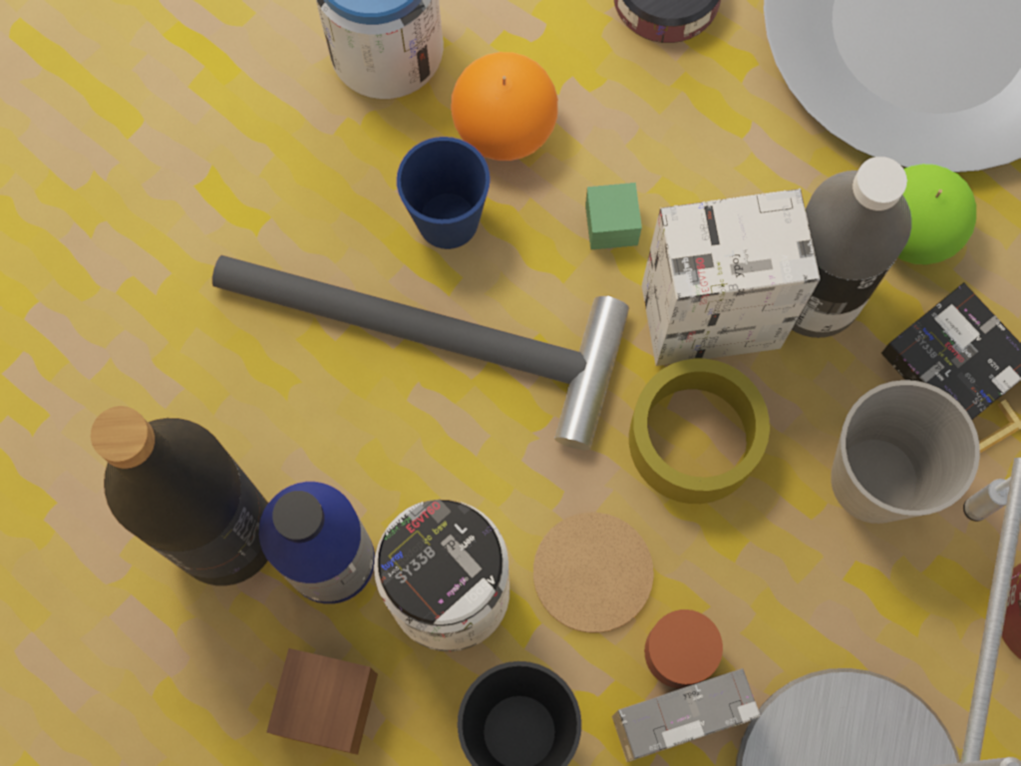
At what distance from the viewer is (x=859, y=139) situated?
3.788ft

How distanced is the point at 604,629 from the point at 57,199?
525 mm

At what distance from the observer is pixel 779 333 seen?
42.98 inches

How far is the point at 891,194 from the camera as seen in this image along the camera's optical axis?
0.933 m

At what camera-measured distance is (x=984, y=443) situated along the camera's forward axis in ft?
3.625

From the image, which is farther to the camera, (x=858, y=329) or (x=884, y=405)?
(x=858, y=329)

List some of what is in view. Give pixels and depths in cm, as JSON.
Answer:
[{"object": "box", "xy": [685, 715], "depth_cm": 99.0}, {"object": "cup", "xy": [519, 717], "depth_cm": 105.7}]

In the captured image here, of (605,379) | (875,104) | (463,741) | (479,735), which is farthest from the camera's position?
(875,104)

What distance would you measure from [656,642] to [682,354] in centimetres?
21.1

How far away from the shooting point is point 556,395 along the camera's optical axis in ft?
3.684

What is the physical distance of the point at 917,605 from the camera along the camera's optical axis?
42.54 inches

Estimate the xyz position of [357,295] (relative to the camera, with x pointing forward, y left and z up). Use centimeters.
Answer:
(112.0, 11.2, 6.4)

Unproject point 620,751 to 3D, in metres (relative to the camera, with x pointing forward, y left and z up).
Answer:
(1.055, -0.076, -0.254)

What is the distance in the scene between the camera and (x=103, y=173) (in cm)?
117.2

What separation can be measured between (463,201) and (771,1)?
0.286m

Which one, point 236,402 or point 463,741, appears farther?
point 236,402

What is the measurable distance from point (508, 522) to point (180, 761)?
0.280m

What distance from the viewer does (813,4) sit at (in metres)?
1.198
